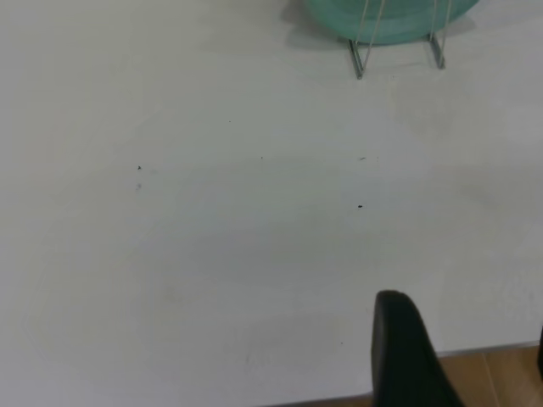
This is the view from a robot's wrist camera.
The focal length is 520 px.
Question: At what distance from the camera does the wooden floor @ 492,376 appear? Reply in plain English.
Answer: Around 40 centimeters.

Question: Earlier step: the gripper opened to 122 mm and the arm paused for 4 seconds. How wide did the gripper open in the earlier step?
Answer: 122 mm

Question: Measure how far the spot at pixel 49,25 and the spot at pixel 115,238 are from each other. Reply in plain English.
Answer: It's about 29 centimeters.

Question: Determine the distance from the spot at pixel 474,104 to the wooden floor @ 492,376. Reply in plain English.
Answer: 26 centimeters

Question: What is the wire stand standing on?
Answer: The wire stand is on the white tabletop.

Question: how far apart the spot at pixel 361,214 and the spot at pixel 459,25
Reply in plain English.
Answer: I'd say 25 centimeters.

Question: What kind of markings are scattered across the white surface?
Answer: Small dark specks and scuffs

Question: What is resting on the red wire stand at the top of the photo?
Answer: The wire stand isn't red but metallic grey, and a green rounded object is resting on it.

